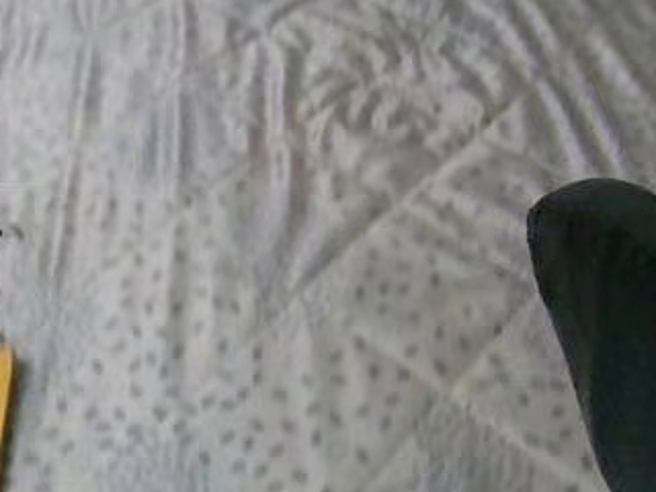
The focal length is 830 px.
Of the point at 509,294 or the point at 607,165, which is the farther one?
the point at 607,165

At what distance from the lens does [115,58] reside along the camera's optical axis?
617 mm

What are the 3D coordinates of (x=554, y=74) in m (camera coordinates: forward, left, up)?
(0.648, -0.167, 0.128)

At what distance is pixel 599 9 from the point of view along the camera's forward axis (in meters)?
0.712

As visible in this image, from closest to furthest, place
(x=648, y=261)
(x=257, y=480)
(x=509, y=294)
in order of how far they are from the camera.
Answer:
(x=648, y=261) → (x=257, y=480) → (x=509, y=294)

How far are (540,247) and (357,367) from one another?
35.8 centimetres

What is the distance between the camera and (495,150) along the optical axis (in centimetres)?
58.7

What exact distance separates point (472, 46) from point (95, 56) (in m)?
0.292

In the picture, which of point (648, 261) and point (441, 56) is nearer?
point (648, 261)

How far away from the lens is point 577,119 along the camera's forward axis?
0.616 meters

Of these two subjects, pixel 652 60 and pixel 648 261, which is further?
pixel 652 60

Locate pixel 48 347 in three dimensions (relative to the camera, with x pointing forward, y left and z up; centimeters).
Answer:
(45.1, 15.3, -5.6)

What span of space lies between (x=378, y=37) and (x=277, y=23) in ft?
0.263

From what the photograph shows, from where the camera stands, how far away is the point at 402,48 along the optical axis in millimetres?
654

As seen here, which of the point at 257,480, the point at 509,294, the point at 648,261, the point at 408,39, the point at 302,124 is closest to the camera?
the point at 648,261

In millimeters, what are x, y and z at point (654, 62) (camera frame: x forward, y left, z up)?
(668, -245, 140)

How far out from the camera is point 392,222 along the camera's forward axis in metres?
0.535

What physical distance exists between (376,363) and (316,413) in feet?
0.147

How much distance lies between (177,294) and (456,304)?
159mm

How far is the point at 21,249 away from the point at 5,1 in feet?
0.900

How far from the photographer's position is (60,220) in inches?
20.05

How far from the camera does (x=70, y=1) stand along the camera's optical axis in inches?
25.99

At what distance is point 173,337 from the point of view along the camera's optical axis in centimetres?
46.3
